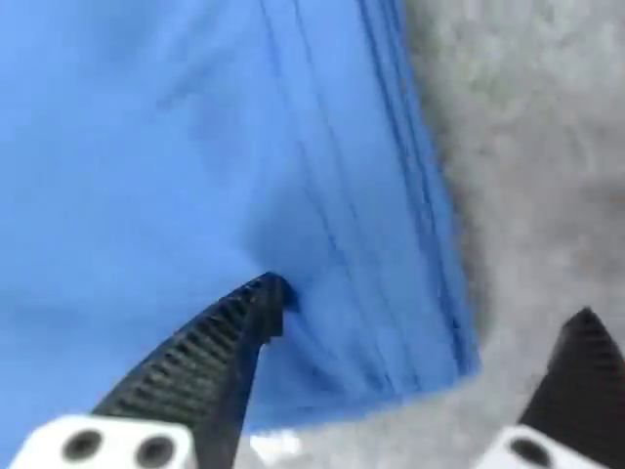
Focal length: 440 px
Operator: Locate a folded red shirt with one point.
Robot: I can't see the folded red shirt here.
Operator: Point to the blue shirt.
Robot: <146, 147>
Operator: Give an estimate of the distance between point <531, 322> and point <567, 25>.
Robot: ~8.0 centimetres
